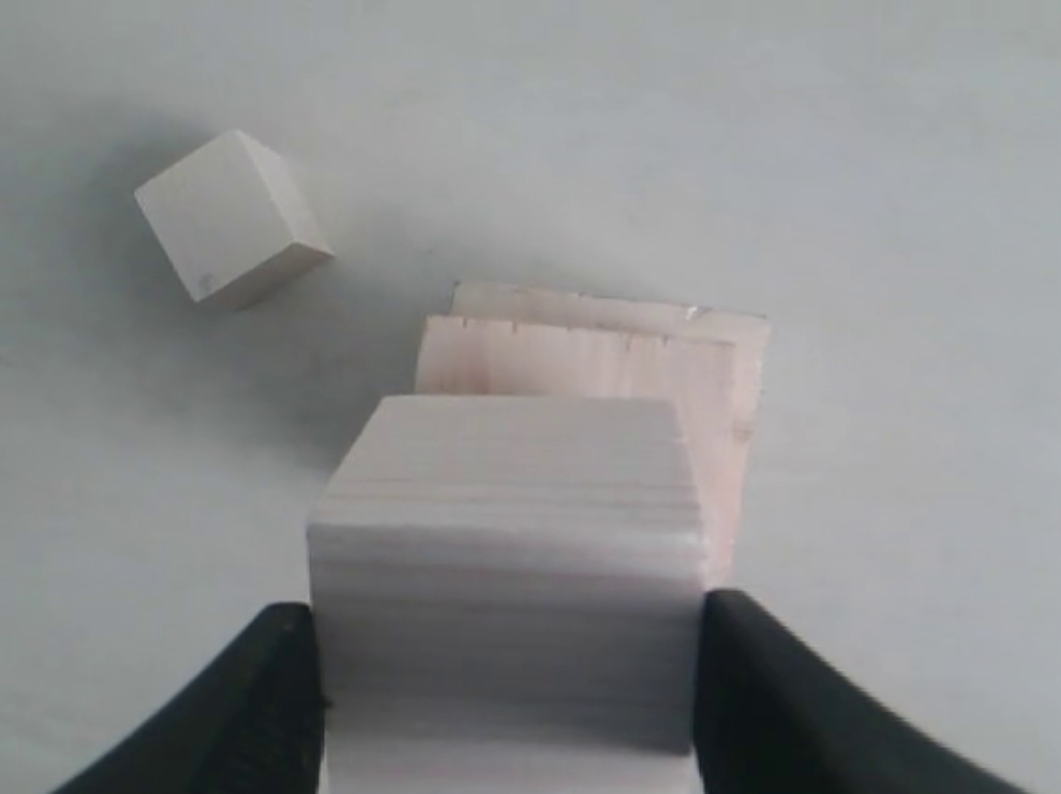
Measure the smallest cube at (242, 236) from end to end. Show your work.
Real size ≈ 5.0 cm
Endpoints: (195, 152), (272, 290)
Apparent size = √((272 - 195)² + (290 - 152)²) = 158 px
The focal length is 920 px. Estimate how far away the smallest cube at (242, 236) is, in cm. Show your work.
Depth = focal length · real size / apparent size = 920 · 5.0 / 158 = 29.1 cm
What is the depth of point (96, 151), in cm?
33.7
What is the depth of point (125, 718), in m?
0.34
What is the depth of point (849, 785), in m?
0.07
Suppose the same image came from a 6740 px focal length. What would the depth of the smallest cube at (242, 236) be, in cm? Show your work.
Depth = focal length · real size / apparent size = 6740 · 5.0 / 158 = 213.3 cm
